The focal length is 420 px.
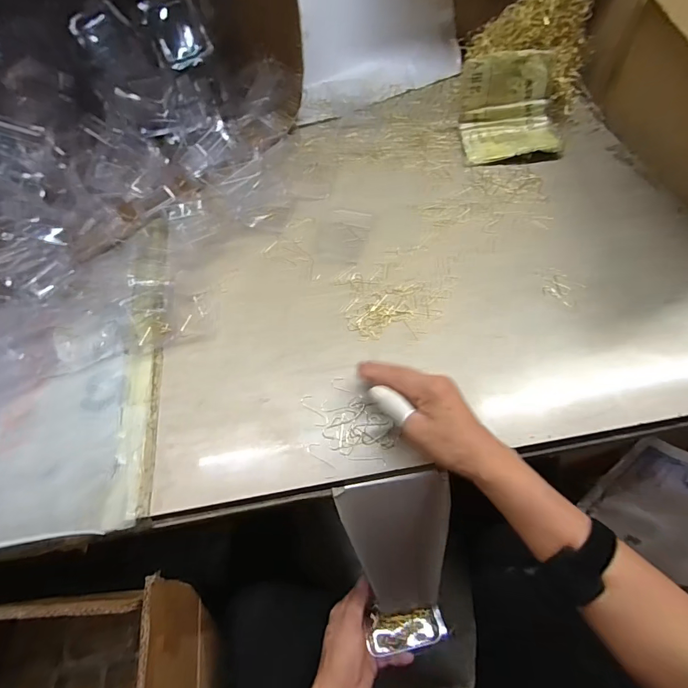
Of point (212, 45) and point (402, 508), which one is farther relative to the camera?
point (212, 45)

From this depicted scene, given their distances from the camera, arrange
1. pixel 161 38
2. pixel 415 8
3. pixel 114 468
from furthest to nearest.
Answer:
1. pixel 415 8
2. pixel 161 38
3. pixel 114 468

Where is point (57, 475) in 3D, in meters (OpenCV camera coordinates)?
(-0.306, 0.140, 0.433)

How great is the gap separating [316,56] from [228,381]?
2.219 feet

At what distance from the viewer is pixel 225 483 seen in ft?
1.404

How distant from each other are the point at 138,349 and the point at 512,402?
44.6 centimetres

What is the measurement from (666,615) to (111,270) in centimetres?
67.5

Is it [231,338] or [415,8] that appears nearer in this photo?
[231,338]

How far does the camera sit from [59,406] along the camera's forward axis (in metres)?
0.473

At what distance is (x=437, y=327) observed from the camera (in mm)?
506

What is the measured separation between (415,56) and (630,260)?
0.555 m

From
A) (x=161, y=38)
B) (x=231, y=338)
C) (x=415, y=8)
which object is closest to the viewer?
(x=231, y=338)

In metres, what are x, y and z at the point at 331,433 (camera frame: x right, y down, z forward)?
(-0.014, 0.095, 0.443)

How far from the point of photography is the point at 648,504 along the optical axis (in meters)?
0.788

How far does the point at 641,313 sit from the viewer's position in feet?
1.723

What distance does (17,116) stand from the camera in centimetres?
53.6

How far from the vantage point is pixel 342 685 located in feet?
1.327

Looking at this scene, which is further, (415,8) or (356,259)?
(415,8)

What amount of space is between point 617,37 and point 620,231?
36.5 centimetres

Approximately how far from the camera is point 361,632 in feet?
1.467

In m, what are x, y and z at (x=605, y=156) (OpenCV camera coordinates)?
(0.409, -0.294, 0.667)

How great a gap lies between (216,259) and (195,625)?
462 mm

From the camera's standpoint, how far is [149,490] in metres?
0.423
